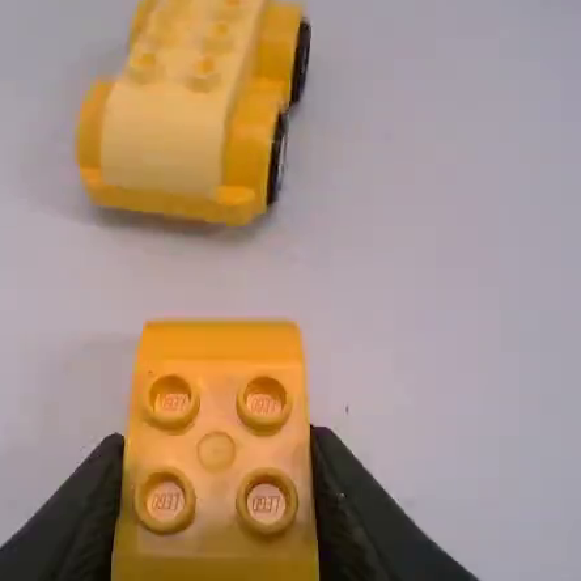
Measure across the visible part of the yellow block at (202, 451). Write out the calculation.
Actual size ~ 3.1 cm
Edge pixels: (126, 451), (309, 451)
Size in the image = 309 - 126 = 183 px
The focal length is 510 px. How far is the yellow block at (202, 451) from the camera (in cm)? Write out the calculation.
Depth = focal length * actual size / size in the image = 510 * 3.1 / 183 = 8.6 cm
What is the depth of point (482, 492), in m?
0.117
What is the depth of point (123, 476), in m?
0.084
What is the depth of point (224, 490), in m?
0.083
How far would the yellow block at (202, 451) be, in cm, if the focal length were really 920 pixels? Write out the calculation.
Depth = focal length * actual size / size in the image = 920 * 3.1 / 183 = 15.6 cm
